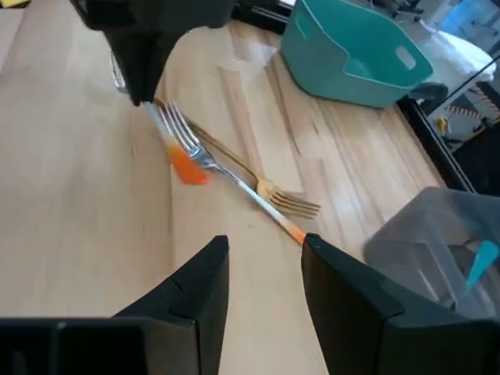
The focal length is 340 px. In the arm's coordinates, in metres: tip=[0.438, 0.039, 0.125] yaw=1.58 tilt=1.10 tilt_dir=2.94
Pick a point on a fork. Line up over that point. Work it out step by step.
Fork: pixel (201, 156)
Spot straight below the gripper: (171, 352)
Gap right in the image ≈ 0.005 m
Gap up in the image ≈ 0.164 m
Image right, in the arm's axes = (cos(yaw), sin(yaw)) = (cos(1.58), sin(1.58)) = (-0.009, 1.000)
Image up, in the arm's axes = (-sin(yaw), cos(yaw)) = (-1.000, -0.009)
Move = gap right · image right + gap up · image up = 0.005 · (-0.009, 1.000) + 0.164 · (-1.000, -0.009) = (-0.164, 0.004) m
Target = tip + move = (0.438, 0.039) + (-0.164, 0.004) = (0.274, 0.043) m
Distance to move = √((-0.164)² + 0.004²) = 0.164 m
Lined up before the move (within 0.02 m)? 0.164 ≥ 0.02, so no
